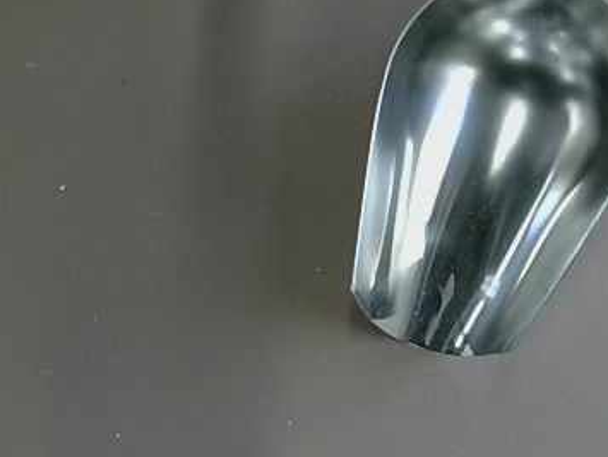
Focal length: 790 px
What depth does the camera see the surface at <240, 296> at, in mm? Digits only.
330
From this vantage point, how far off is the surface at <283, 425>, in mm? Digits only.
323
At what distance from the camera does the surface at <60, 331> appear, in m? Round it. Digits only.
0.33
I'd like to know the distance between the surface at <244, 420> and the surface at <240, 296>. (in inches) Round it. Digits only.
2
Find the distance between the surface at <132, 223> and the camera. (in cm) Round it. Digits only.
34
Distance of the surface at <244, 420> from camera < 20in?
yep
